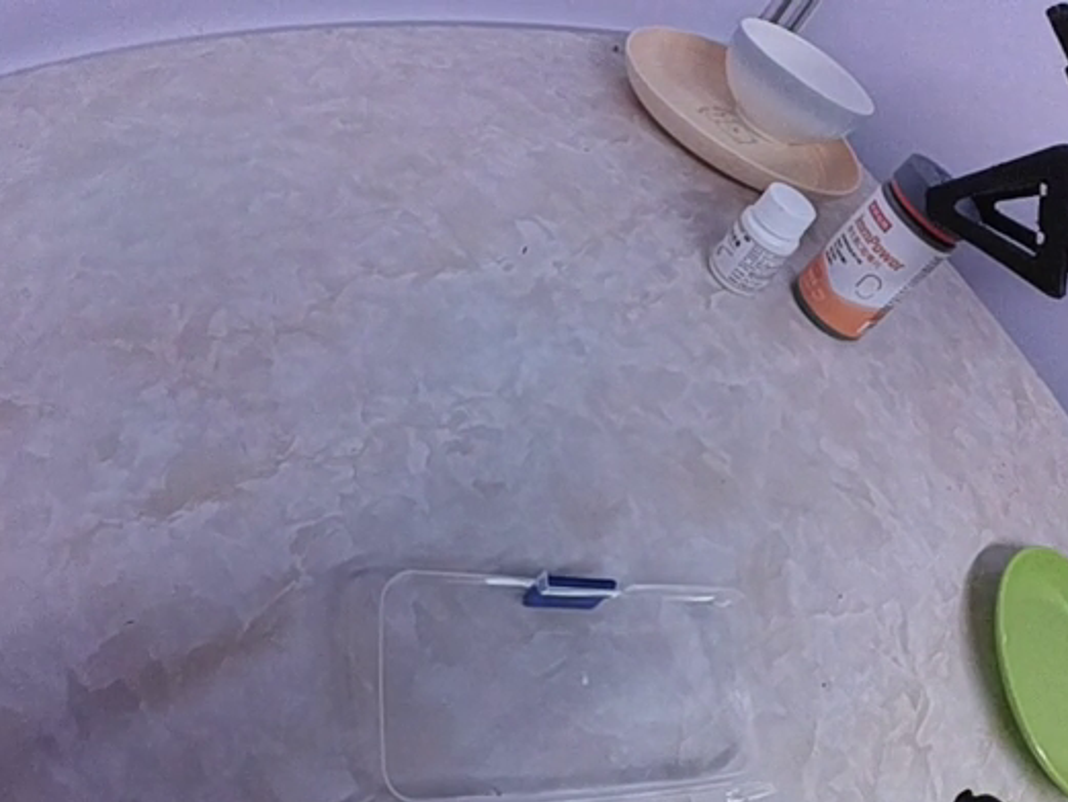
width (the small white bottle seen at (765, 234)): 1.3 inches
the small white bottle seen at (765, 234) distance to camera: 13.6 inches
